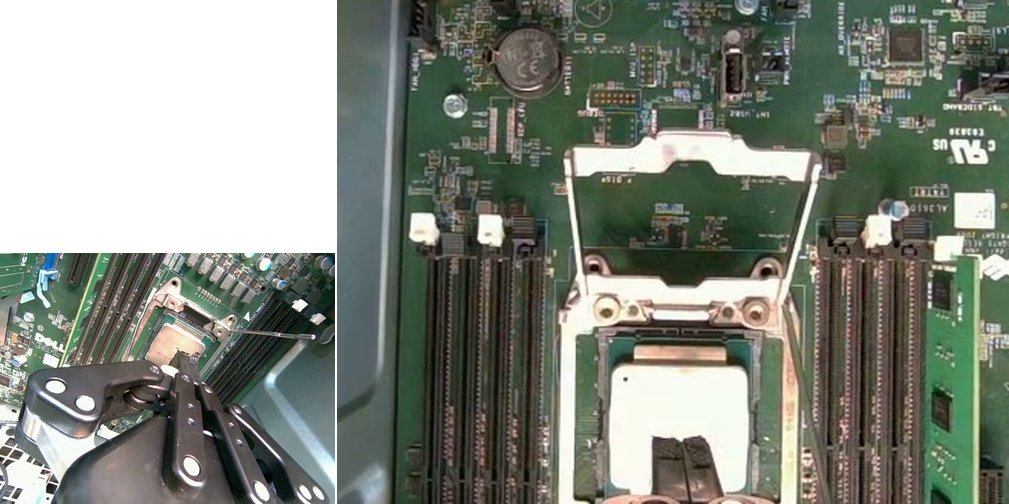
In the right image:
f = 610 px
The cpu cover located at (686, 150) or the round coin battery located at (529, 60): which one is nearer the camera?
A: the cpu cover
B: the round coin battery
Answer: A
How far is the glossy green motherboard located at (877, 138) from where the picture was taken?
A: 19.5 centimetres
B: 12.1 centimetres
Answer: A
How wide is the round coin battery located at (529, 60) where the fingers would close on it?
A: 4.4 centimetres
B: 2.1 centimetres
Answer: B
